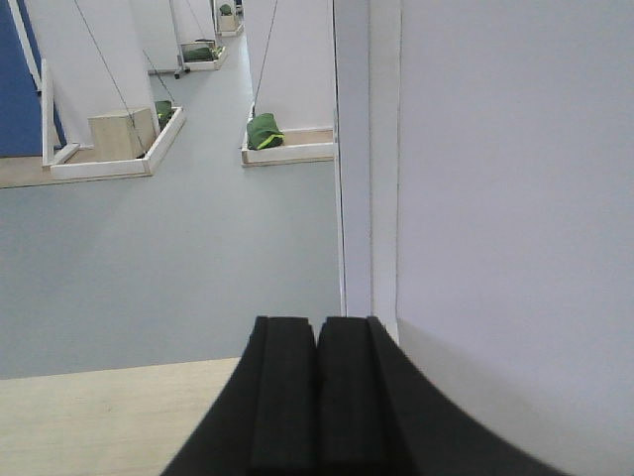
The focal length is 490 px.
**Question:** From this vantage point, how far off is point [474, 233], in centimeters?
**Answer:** Somewhere near 56.3 centimeters.

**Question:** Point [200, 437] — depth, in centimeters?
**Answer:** Its depth is about 7.4 centimeters.

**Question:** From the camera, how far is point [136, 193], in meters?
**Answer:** Close to 2.578 meters.

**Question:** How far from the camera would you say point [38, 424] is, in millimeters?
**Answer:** It's roughly 1214 millimeters from the lens.

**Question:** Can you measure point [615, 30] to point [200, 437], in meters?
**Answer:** approx 0.541 meters

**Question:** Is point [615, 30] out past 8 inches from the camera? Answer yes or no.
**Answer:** yes

